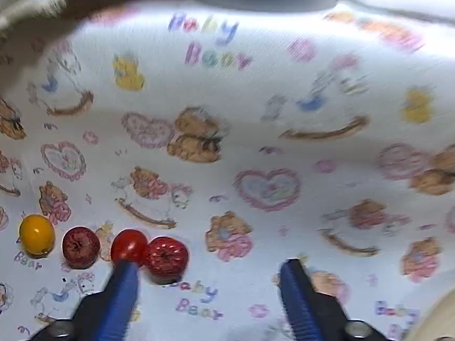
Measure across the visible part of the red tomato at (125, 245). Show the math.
Actual size ≈ 2.3 cm
Edge pixels: (111, 245), (147, 247)
Size in the image = √((147 - 111)² + (247 - 245)²) = 36 px
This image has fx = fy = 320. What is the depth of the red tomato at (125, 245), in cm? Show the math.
Depth = focal length · actual size / size in the image = 320 · 2.3 / 36 = 20.4 cm
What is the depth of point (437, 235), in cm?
16.9
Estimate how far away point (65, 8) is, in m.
0.139
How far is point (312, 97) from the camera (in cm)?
13.1
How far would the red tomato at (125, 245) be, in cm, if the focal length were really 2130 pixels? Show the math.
Depth = focal length · actual size / size in the image = 2130 · 2.3 / 36 = 136.1 cm
